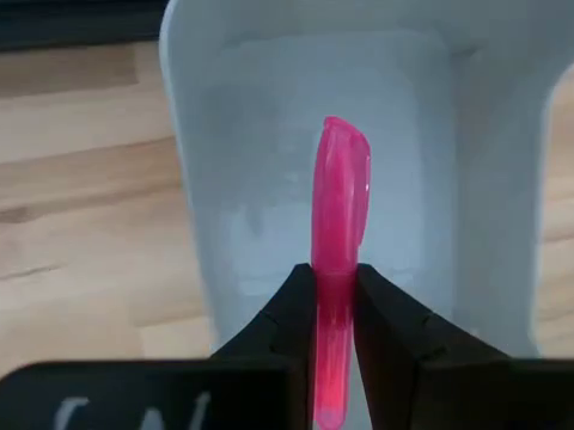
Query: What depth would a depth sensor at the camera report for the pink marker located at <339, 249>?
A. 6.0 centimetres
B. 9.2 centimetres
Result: B
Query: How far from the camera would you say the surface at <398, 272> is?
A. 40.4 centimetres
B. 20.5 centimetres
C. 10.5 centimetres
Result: B
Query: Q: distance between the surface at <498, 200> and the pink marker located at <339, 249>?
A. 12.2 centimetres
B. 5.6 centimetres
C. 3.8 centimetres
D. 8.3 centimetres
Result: A
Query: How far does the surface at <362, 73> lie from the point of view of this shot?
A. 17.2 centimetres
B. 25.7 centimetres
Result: A
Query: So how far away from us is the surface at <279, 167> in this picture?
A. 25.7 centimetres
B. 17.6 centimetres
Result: B
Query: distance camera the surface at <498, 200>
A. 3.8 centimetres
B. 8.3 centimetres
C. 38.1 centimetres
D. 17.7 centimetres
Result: D
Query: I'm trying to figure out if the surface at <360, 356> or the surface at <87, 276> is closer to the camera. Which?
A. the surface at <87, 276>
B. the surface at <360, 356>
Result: B
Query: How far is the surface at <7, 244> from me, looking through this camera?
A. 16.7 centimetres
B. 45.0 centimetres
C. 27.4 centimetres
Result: A
